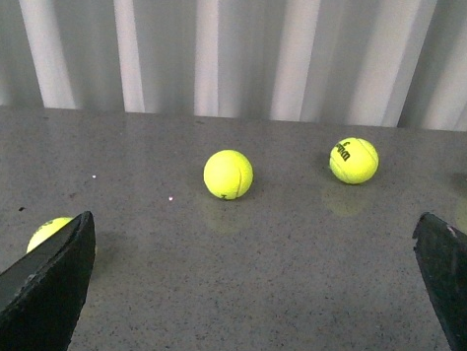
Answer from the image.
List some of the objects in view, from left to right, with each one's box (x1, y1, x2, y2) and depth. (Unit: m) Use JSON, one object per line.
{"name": "yellow tennis ball", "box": [204, 150, 253, 200], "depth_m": 0.517}
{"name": "yellow tennis ball", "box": [329, 137, 379, 184], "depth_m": 0.557}

